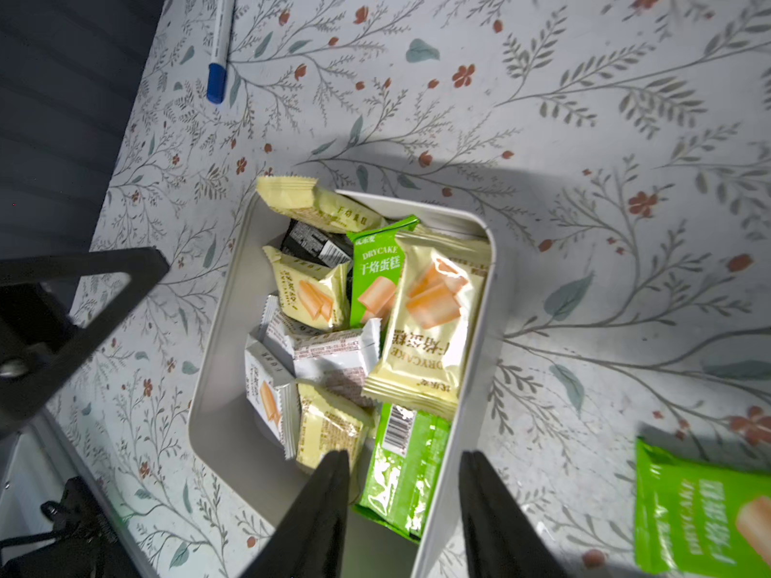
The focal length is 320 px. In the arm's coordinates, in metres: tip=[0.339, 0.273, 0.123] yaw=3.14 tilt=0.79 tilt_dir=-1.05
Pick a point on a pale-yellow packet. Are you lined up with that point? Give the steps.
Pale-yellow packet: at (313, 285)
Going straight down, the gripper lands at: (493, 411)
Gap right in the image ≈ -0.104 m
Gap up in the image ≈ 0.072 m
Image right, in the arm's axes = (cos(yaw), sin(yaw)) = (cos(3.14), sin(3.14)) = (-1.000, 0.002)
Image up, in the arm's axes = (-sin(yaw), cos(yaw)) = (-0.002, -1.000)
Move = gap right × image right + gap up × image up = -0.104 × (-1.000, 0.002) + 0.072 × (-0.002, -1.000) = (0.104, -0.072) m
New position = tip + move = (0.339, 0.273) + (0.104, -0.072) = (0.443, 0.201) m
Length of the move = √(0.104² + (-0.072)²) = 0.126 m
Lined up (within 0.02 m)? 0.126 ≥ 0.02, so no
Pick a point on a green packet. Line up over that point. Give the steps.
Green packet: at (413, 434)
Going straight down, the gripper lands at: (493, 411)
Gap right in the image ≈ -0.034 m
Gap up in the image ≈ -0.008 m
Image right, in the arm's axes = (cos(yaw), sin(yaw)) = (cos(3.14), sin(3.14)) = (-1.000, 0.002)
Image up, in the arm's axes = (-sin(yaw), cos(yaw)) = (-0.002, -1.000)
Move = gap right × image right + gap up × image up = -0.034 × (-1.000, 0.002) + (-0.008) × (-0.002, -1.000) = (0.034, 0.008) m
New position = tip + move = (0.339, 0.273) + (0.034, 0.008) = (0.373, 0.281) m
Length of the move = √(0.034² + 0.008²) = 0.035 m
Already lined up (within 0.02 m)? 0.035 ≥ 0.02, so no
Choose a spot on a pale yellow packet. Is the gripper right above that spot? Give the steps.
Pale yellow packet: at (416, 378)
Going straight down, the gripper lands at: (493, 411)
Gap right in the image ≈ -0.027 m
Gap up in the image ≈ 0.020 m
Image right, in the arm's axes = (cos(yaw), sin(yaw)) = (cos(3.14), sin(3.14)) = (-1.000, 0.002)
Image up, in the arm's axes = (-sin(yaw), cos(yaw)) = (-0.002, -1.000)
Move = gap right × image right + gap up × image up = -0.027 × (-1.000, 0.002) + 0.020 × (-0.002, -1.000) = (0.027, -0.020) m
New position = tip + move = (0.339, 0.273) + (0.027, -0.020) = (0.366, 0.253) m
Length of the move = √(0.027² + (-0.020)²) = 0.034 m
Lined up (within 0.02 m)? 0.034 ≥ 0.02, so no
